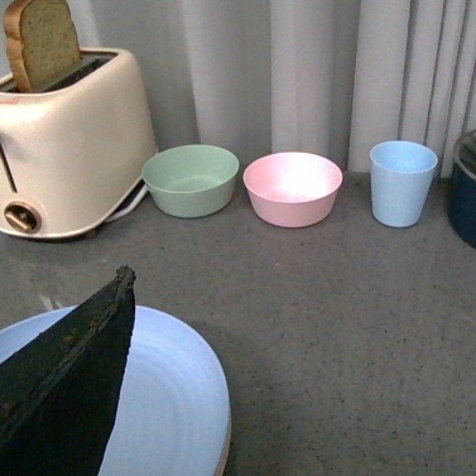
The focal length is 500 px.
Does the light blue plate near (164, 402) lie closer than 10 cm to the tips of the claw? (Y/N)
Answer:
N
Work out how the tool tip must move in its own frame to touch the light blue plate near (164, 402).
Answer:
left 10.6 cm; down 25.6 cm; forward 16.0 cm
